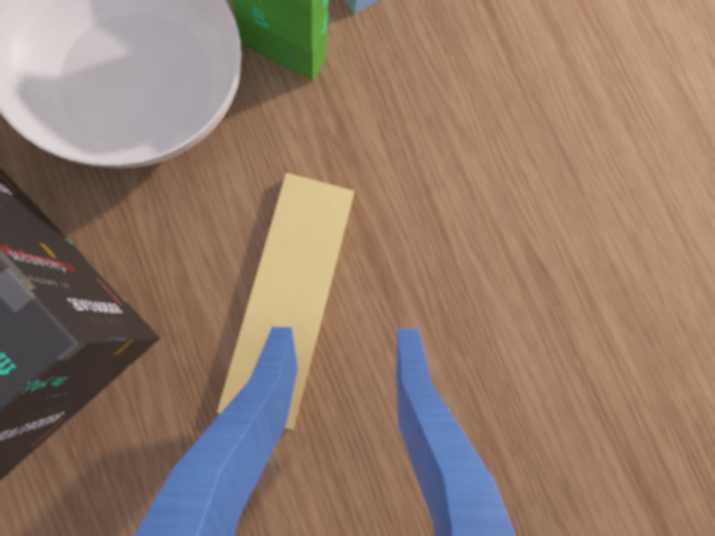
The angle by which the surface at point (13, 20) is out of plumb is 23 deg.
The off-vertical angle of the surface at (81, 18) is 55 deg.
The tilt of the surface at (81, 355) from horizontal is 90 deg.
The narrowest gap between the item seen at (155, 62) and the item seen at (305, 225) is 3.6 cm.
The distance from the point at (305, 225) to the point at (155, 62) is 10.7 cm.
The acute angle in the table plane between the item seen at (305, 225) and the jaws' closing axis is 77 deg.
